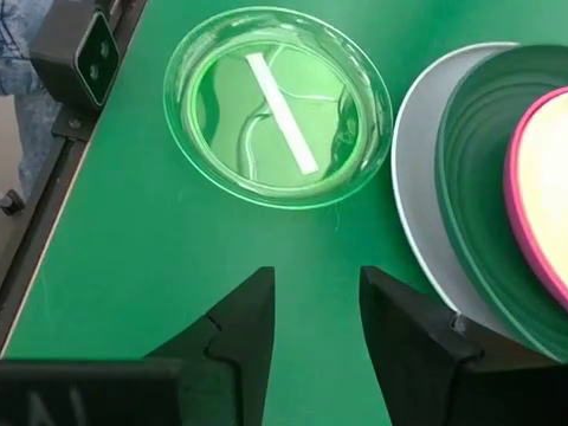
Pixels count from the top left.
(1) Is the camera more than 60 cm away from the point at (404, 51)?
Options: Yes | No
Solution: No
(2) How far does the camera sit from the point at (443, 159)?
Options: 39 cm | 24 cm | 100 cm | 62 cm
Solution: 24 cm
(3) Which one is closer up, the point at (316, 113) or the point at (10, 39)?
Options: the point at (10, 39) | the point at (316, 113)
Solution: the point at (316, 113)
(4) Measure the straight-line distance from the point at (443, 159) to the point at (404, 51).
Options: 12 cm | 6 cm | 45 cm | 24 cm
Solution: 12 cm
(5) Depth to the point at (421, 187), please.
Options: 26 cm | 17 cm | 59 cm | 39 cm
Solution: 26 cm
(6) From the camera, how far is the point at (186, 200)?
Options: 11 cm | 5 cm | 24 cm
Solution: 24 cm
